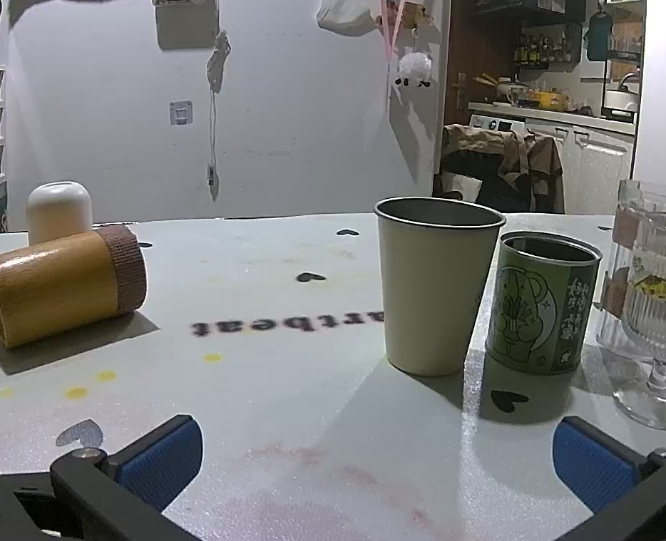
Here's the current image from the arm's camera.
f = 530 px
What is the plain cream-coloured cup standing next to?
It is next to a green can with a cartoon bear on it.
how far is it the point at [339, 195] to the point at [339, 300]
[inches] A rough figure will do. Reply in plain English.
The actual distance between the point at [339, 195] and the point at [339, 300] is close to 36 inches.
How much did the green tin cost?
The photo can't tell that
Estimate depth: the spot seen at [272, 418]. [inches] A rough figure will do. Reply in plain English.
The distance from the camera to the spot seen at [272, 418] is 11 inches.
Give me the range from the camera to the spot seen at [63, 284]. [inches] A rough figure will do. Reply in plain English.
From where the picture was taken, the spot seen at [63, 284] is about 14 inches away.
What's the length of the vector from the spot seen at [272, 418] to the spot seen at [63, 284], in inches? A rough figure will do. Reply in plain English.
The spot seen at [63, 284] lies at a distance from the spot seen at [272, 418] of about 7 inches.
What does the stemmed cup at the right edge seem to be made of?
Clear glass or plastic
